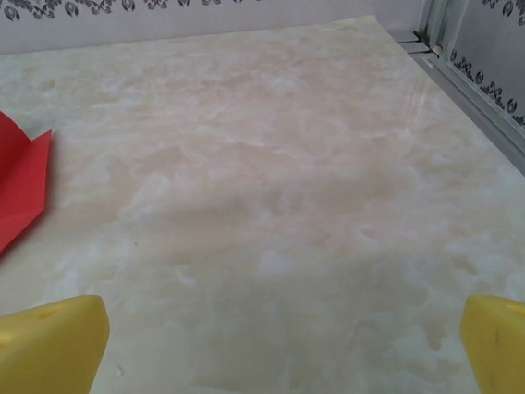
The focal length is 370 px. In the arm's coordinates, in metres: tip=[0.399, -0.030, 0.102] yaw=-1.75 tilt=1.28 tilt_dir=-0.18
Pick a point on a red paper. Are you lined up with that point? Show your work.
Red paper: at (18, 158)
Going straight down, the gripper lands: below the picture
Offset right in the picture ≈ -0.193 m
Offset up in the picture ≈ 0.156 m
Picture right, in the arm's axes = (cos(yaw), sin(yaw)) = (cos(-1.75), sin(-1.75)) = (-0.178, -0.984)
Picture up, in the arm's axes = (-sin(yaw), cos(yaw)) = (0.984, -0.178)
Move = offset right × picture right + offset up × picture up = -0.193 × (-0.178, -0.984) + 0.156 × (0.984, -0.178) = (0.188, 0.162) m
Goal = tip + move = (0.399, -0.030) + (0.188, 0.162) = (0.587, 0.132) m
Distance to move = √(0.188² + 0.162²) = 0.248 m
Lined up (within 0.02 m)? 0.248 ≥ 0.02, so no
